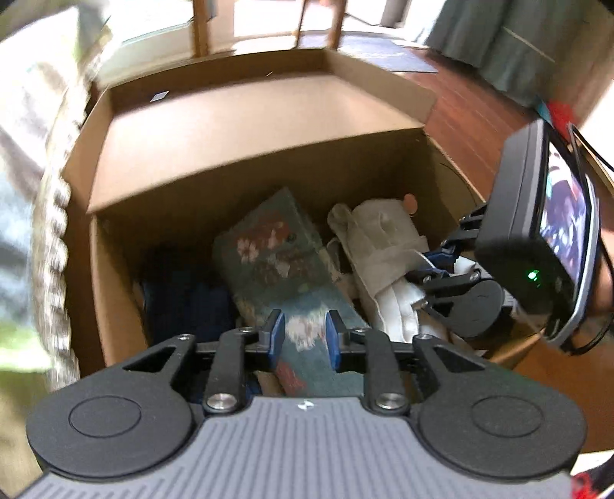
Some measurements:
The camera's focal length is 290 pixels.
Depth estimate for the point at 183,355, please. Give it in m.
Answer:
0.081 m
The point at 315,367 or the point at 235,111: which one is farther away from the camera?
Answer:
the point at 235,111
Which is nearest the camera out of the point at 116,60 and the point at 414,359?
Answer:
the point at 414,359
